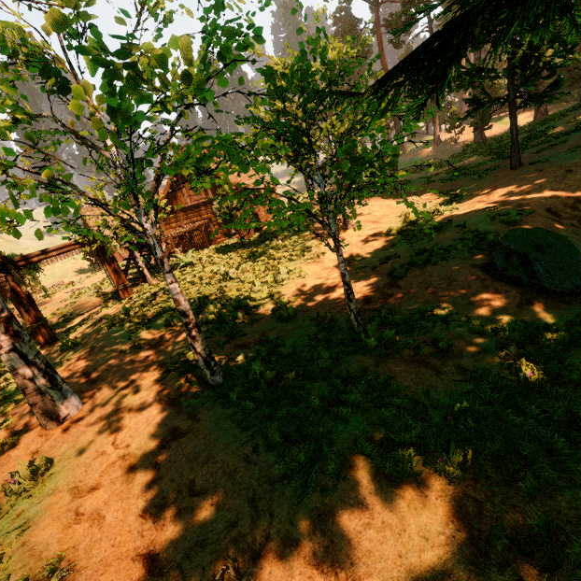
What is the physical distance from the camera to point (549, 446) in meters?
3.41

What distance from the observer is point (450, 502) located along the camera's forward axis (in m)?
3.16

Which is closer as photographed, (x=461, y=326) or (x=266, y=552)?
(x=266, y=552)

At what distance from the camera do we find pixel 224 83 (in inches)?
171

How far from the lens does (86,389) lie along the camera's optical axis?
7.71 meters

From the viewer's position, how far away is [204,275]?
13.9 m

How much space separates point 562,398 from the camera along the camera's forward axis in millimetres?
3864

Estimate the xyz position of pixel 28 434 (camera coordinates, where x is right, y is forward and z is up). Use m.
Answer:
(-5.82, 6.62, -3.21)

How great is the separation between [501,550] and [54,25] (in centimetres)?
577

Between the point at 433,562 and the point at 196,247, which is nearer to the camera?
the point at 433,562

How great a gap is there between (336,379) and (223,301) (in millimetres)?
6716

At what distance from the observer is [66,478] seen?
4.93 metres

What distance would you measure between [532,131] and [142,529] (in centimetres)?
2737

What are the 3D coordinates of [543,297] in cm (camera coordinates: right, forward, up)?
(491, 583, -14)

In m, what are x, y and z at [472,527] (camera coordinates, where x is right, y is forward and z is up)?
(1.77, 2.93, -2.31)

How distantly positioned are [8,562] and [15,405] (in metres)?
6.40

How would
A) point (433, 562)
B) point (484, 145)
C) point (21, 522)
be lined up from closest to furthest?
point (433, 562)
point (21, 522)
point (484, 145)

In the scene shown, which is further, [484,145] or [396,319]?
[484,145]

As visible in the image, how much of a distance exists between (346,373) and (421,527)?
2425 millimetres

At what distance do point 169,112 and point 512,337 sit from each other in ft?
19.8

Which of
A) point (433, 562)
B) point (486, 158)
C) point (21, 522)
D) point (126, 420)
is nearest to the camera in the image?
point (433, 562)

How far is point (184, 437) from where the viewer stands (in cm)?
502

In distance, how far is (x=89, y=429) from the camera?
6.03m
